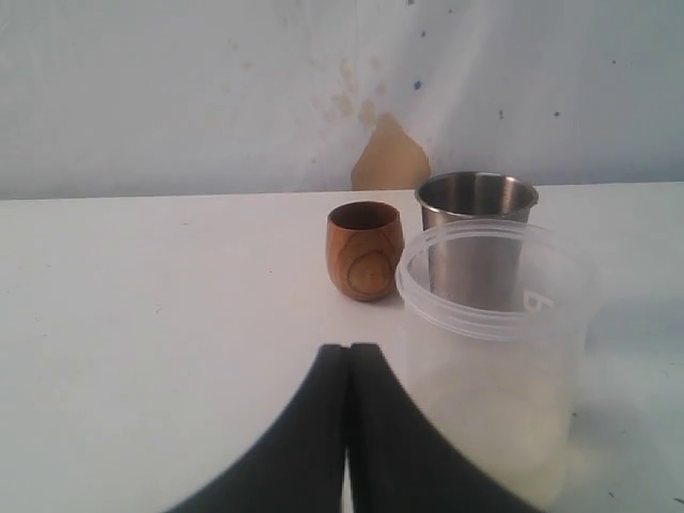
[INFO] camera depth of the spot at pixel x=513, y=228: 12 inches.
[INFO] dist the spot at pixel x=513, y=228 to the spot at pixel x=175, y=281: 14 inches.
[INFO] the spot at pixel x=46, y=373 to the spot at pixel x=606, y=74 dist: 28 inches.
